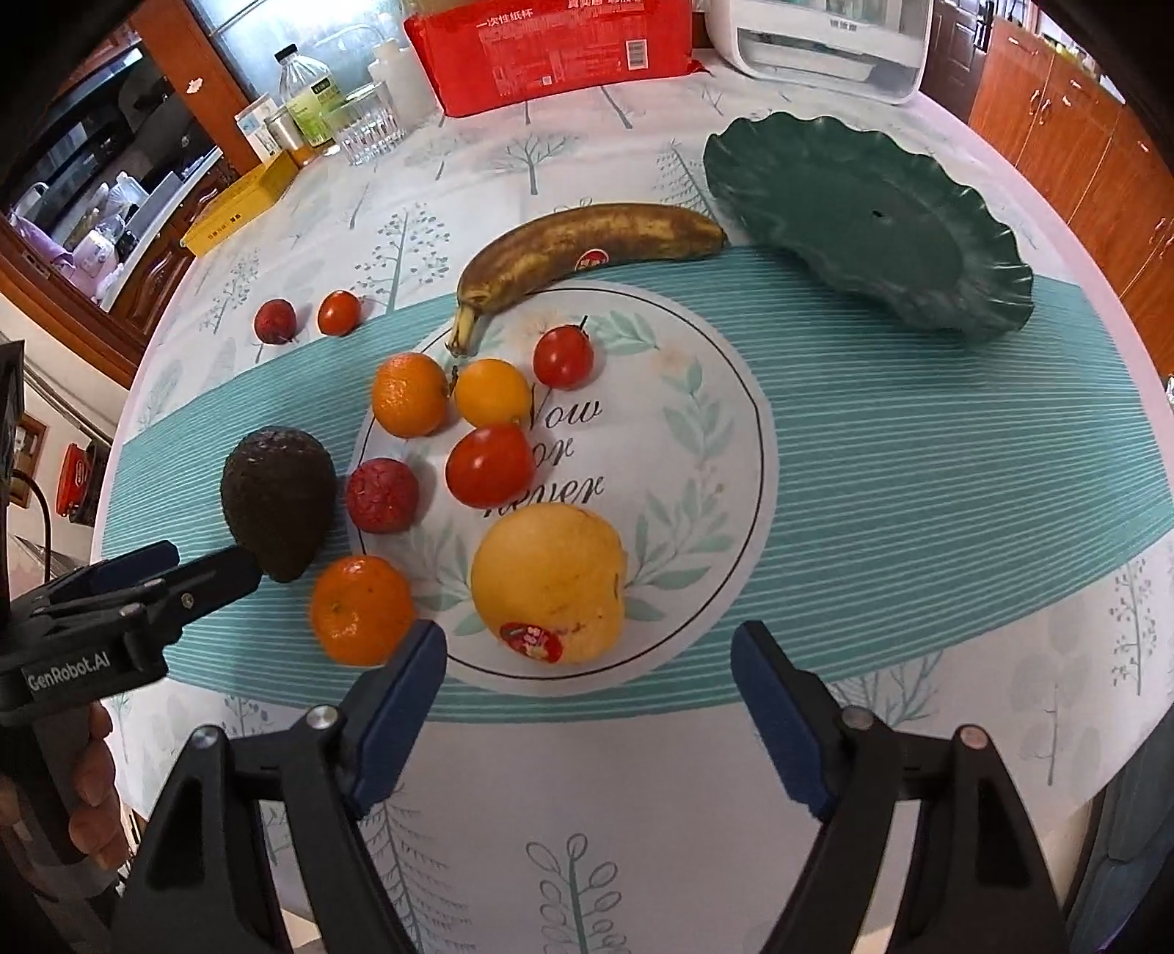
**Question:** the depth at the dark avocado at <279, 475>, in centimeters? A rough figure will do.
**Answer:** 16

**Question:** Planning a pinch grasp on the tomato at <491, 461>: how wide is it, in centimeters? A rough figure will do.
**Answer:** 4

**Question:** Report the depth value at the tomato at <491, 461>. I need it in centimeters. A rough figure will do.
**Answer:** 17

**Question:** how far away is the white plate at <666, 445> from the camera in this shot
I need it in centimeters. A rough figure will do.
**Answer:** 19

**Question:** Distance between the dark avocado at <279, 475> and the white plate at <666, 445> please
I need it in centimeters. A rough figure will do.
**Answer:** 17

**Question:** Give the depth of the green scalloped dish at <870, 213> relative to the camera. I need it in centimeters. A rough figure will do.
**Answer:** 21

